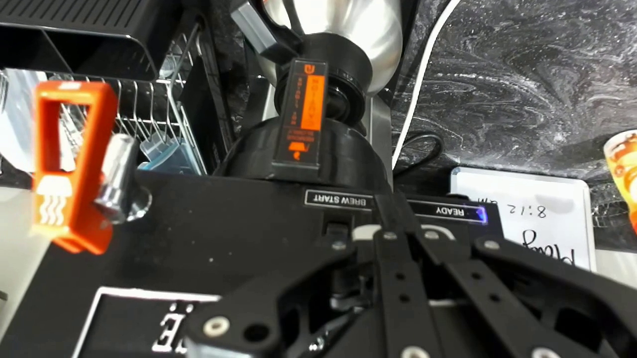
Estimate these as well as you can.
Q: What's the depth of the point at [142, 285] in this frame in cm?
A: 16.5 centimeters.
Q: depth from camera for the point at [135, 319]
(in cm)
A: 15.8 centimeters.
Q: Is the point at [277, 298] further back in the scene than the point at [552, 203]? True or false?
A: False.
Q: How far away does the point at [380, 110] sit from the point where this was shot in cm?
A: 54.4 centimeters.
